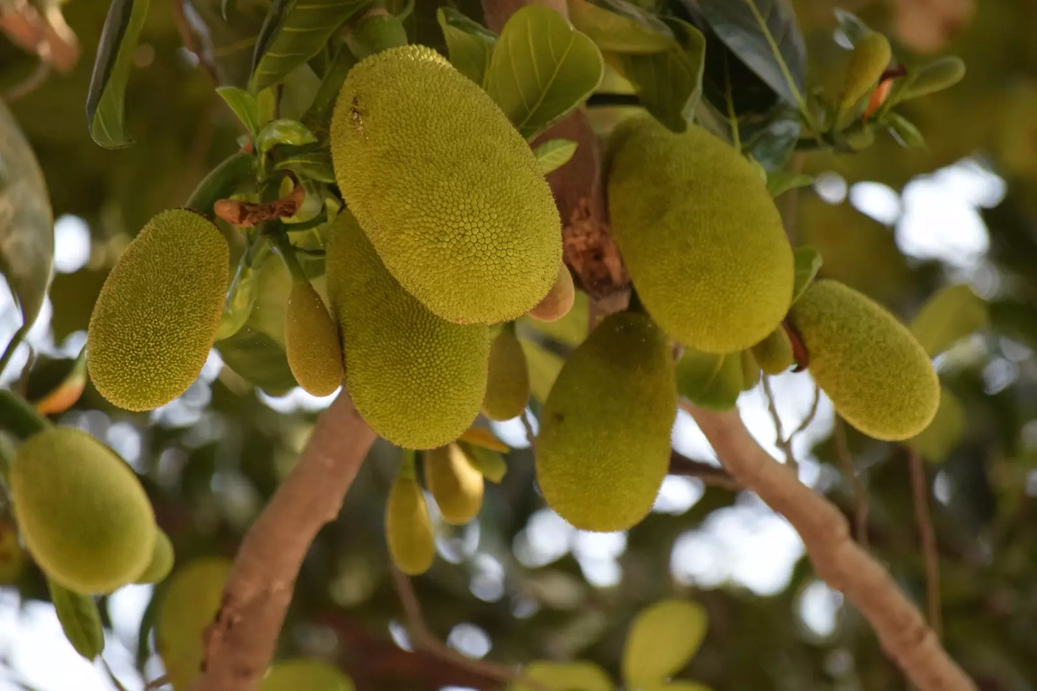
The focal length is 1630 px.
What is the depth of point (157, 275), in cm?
124.3
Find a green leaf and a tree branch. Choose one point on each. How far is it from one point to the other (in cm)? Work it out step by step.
Green leaf: pixel (670, 76), depth ≈ 147.2 cm
Tree branch: pixel (280, 551), depth ≈ 172.8 cm
Difference in the image plane ≈ 60.3 cm
Depth difference = 172.8 - 147.2 = 25.6 cm
Total distance = sqrt(difference in the image plane^2 + depth difference^2) = sqrt(60.3^2 + 25.6^2) = 65.5 cm
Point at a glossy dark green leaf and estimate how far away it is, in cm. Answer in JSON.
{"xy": [79, 620], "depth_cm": 164.3}
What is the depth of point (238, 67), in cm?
163.6
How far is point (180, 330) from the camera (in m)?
1.231
